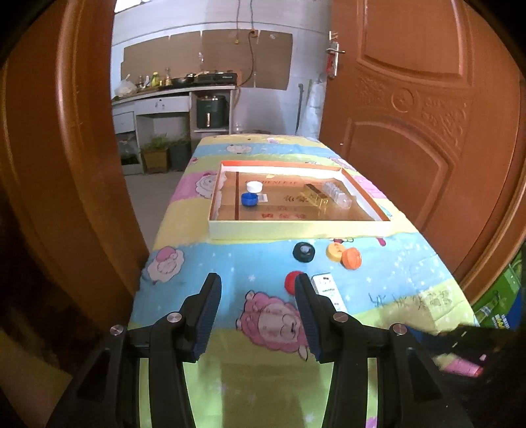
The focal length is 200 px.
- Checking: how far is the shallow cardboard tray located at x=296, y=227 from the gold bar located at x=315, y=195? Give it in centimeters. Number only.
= 12.5
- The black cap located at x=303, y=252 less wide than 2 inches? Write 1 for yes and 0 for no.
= 1
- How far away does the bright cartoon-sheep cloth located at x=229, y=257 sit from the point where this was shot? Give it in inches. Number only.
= 10.4
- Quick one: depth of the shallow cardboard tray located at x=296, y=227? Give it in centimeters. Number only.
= 28.3
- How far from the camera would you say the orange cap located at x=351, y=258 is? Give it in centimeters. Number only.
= 25.5
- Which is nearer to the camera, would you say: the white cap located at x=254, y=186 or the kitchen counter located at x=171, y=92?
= white cap
